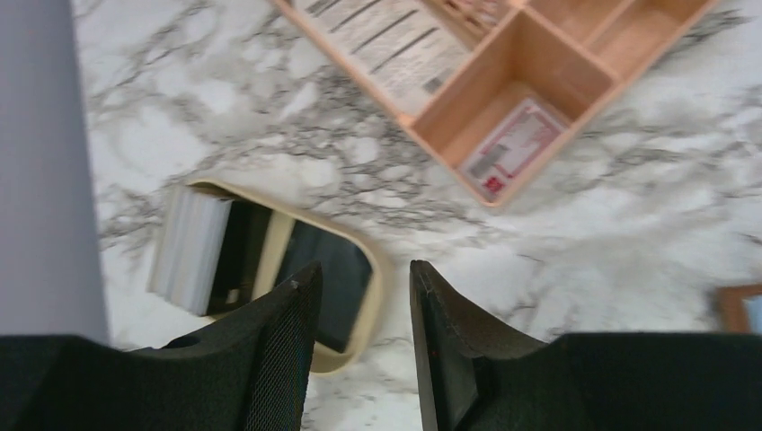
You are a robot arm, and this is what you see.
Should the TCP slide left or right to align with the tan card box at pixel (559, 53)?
right
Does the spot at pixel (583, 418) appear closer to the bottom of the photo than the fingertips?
yes
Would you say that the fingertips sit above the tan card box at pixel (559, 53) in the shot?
no
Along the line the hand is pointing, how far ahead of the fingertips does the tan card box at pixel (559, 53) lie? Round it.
0.11 m
